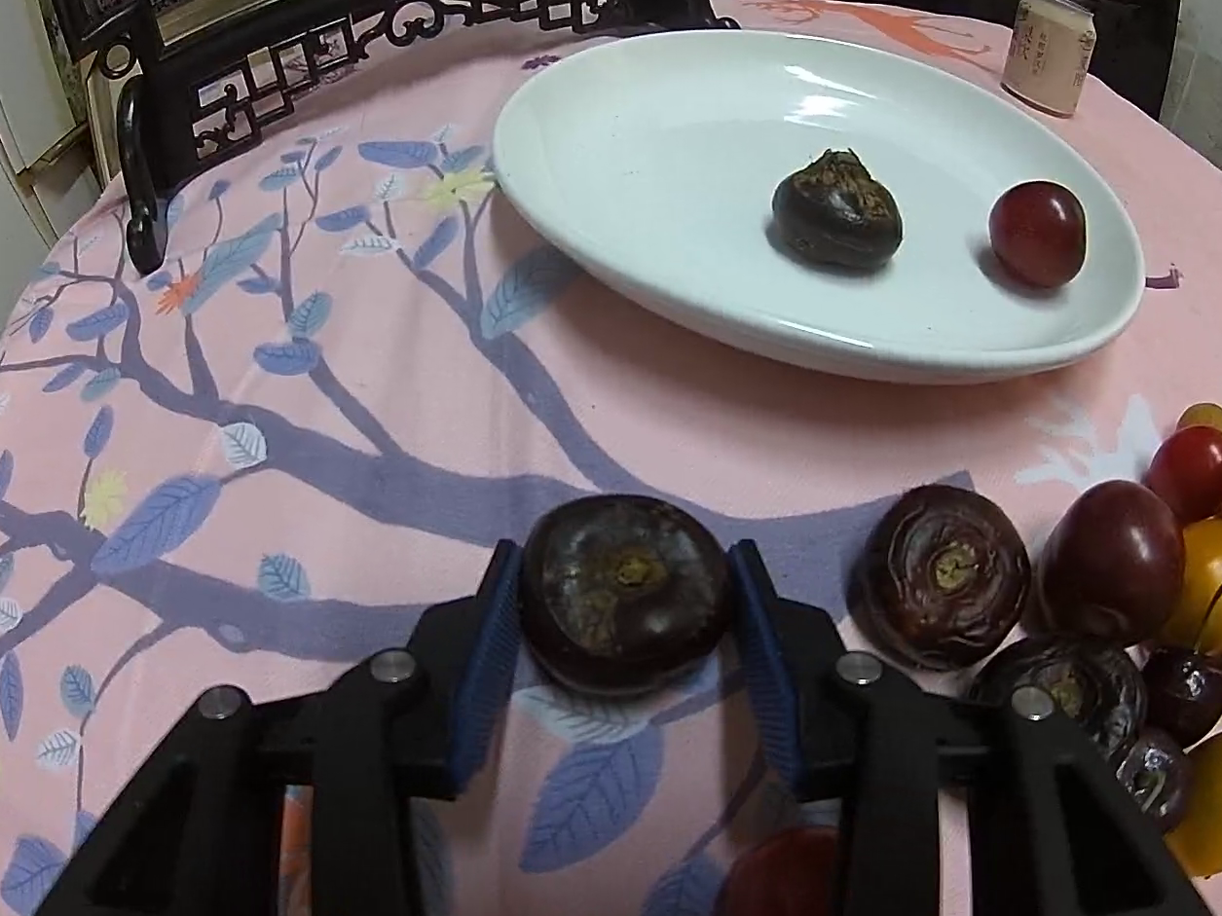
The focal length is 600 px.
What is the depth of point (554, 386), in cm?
16.1
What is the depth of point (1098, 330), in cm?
12.5
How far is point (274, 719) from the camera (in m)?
0.067
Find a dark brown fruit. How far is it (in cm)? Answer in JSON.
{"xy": [625, 585], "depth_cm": 10.3}
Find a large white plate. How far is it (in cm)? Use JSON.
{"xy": [648, 155], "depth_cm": 23.4}
